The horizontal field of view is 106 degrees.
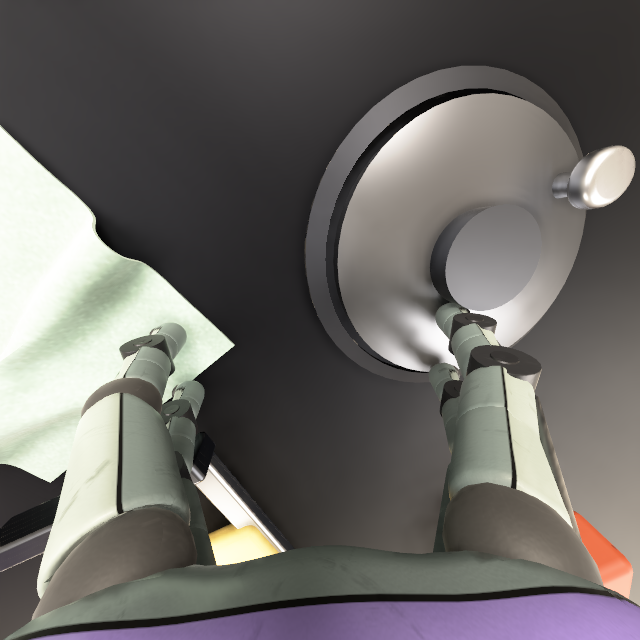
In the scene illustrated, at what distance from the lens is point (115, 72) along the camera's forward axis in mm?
100

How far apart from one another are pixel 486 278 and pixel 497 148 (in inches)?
2.30

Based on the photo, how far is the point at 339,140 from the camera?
11.9 centimetres

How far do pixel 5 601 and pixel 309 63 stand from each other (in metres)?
0.423

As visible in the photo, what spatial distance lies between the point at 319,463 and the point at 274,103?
0.227m

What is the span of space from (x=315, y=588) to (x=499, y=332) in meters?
0.162

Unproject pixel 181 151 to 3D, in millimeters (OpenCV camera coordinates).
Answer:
(-64, -78, 112)

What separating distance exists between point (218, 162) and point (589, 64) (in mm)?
196

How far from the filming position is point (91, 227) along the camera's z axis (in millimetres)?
106

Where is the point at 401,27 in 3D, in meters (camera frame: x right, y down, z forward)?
(0.037, -0.132, 0.108)

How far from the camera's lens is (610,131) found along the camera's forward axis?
13.6cm

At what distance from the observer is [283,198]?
12.4cm

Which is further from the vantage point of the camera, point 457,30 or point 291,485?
point 291,485

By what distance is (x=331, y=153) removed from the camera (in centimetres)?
12.0

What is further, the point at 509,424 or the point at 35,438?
the point at 35,438

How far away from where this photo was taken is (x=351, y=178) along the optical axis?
0.118m

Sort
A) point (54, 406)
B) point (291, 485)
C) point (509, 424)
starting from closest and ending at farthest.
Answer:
point (509, 424) → point (54, 406) → point (291, 485)

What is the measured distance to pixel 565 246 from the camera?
0.435ft

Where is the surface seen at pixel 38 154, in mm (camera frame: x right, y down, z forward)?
(-123, -72, 105)

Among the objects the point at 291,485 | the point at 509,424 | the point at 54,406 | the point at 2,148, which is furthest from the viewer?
the point at 291,485

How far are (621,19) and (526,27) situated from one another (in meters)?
0.052

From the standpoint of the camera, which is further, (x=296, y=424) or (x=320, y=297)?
(x=296, y=424)

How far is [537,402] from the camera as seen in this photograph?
0.066m
